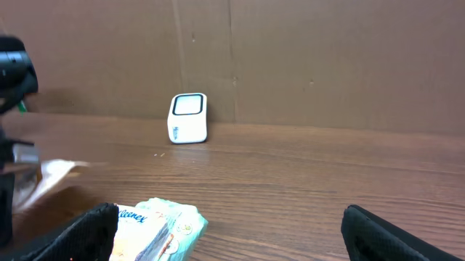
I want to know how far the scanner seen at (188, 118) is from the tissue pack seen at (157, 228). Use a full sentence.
Measured point to point, the scanner and the tissue pack are 38.9 cm apart.
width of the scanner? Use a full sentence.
The width across the scanner works out to 9.1 cm.
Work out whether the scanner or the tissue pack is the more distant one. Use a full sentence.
Ranking the scanner and the tissue pack by depth, the farther comes out as the scanner.
